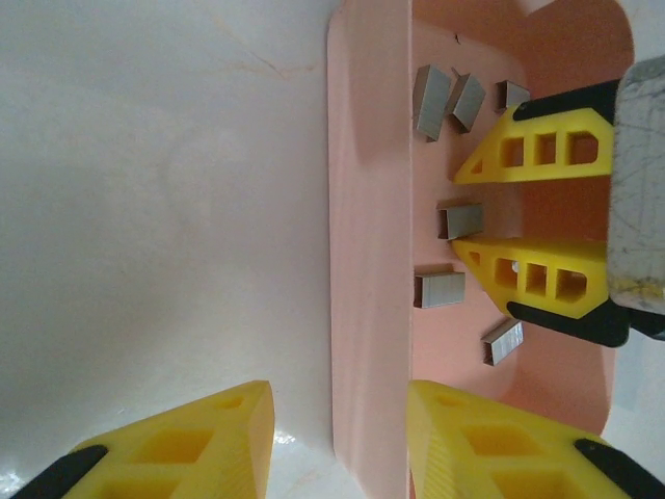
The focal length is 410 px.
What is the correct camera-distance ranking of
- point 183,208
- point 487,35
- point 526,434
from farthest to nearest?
point 487,35 → point 183,208 → point 526,434

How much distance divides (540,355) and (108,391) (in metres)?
0.187

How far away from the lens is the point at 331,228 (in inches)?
5.26

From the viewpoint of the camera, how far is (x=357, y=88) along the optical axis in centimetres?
11.4

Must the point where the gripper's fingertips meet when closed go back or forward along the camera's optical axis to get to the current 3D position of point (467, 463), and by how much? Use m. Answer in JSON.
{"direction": "back", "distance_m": 0.035}

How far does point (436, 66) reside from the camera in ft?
0.518

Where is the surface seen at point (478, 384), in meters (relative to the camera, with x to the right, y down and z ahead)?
(0.069, 0.064, 0.192)

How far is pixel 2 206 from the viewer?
87 millimetres

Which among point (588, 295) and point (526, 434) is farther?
point (588, 295)

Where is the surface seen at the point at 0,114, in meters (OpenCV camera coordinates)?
(-0.070, -0.028, 0.086)

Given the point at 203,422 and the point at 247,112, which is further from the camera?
the point at 247,112

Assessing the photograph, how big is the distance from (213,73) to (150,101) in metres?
0.019

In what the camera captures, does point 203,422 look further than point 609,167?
No

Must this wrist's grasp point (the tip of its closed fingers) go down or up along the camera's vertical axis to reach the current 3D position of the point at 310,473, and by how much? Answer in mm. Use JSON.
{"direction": "down", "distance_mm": 43}

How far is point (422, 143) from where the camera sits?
0.516 ft

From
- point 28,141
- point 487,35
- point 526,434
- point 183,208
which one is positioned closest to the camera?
point 526,434

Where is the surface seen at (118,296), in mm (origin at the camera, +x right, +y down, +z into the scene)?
(-54, 12, 102)

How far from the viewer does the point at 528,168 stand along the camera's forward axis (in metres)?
0.139

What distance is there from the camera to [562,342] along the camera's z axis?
192mm

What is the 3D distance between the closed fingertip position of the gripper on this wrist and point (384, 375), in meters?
0.019

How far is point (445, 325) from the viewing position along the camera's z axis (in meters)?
0.175

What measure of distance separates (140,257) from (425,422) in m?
0.078

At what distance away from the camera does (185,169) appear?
10.9 cm

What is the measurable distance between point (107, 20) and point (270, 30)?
0.043m

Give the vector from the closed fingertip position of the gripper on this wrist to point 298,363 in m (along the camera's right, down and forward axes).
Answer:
(-0.013, 0.003, 0.041)

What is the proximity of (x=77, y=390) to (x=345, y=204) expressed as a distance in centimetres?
8.5

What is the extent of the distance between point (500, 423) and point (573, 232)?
142mm
